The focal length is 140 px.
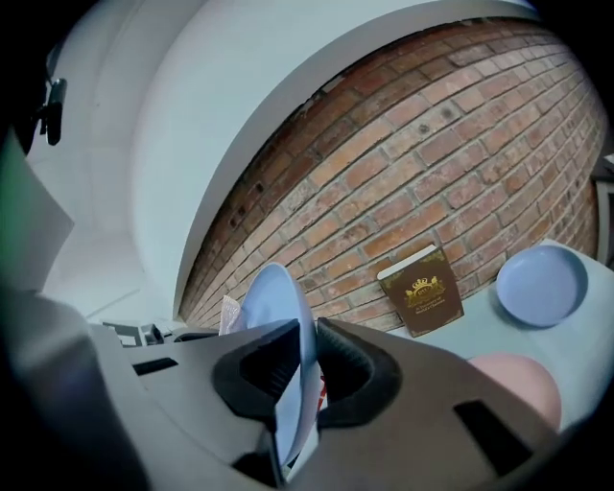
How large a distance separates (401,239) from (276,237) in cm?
36.5

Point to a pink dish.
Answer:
(514, 379)

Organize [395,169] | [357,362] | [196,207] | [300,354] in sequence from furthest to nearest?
[196,207]
[395,169]
[300,354]
[357,362]

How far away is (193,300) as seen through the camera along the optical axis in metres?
1.015

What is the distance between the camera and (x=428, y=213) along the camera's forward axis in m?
0.283

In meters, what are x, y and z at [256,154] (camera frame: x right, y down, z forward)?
(-0.172, -0.291, 0.410)

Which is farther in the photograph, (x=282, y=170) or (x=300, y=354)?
(x=282, y=170)

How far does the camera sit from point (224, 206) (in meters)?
0.530

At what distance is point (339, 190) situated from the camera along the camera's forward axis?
353mm

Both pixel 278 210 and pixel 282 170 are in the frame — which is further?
pixel 278 210

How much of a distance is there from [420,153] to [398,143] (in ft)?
0.187

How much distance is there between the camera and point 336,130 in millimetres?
310

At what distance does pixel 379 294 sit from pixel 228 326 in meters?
0.380

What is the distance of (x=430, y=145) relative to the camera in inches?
9.35

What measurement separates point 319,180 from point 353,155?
10.6cm

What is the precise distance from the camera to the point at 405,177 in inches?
11.19

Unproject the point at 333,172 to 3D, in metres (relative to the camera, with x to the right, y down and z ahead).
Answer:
(0.060, -0.186, 0.345)

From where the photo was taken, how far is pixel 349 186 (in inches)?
13.40
